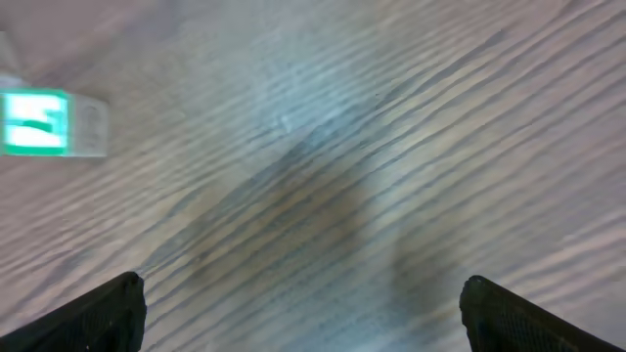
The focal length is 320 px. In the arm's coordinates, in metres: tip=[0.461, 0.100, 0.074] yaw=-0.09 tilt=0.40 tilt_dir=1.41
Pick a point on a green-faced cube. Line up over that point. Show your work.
Green-faced cube: at (41, 124)
Going straight down, the gripper lands at: (306, 233)
Error right in the picture ≈ -0.118 m
Error up in the picture ≈ 0.055 m
Picture right, in the arm's axes = (cos(yaw), sin(yaw)) = (cos(-0.09), sin(-0.09)) = (0.996, -0.090)
Picture up, in the arm's axes = (-sin(yaw), cos(yaw)) = (0.090, 0.996)
Move = error right × picture right + error up × picture up = -0.118 × (0.996, -0.090) + 0.055 × (0.090, 0.996) = (-0.113, 0.065) m
Target = tip + move = (0.461, 0.100) + (-0.113, 0.065) = (0.348, 0.165) m
Distance to move = √((-0.113)² + 0.065²) = 0.130 m
Lined up to begin with (within 0.02 m)? 0.130 ≥ 0.02, so no
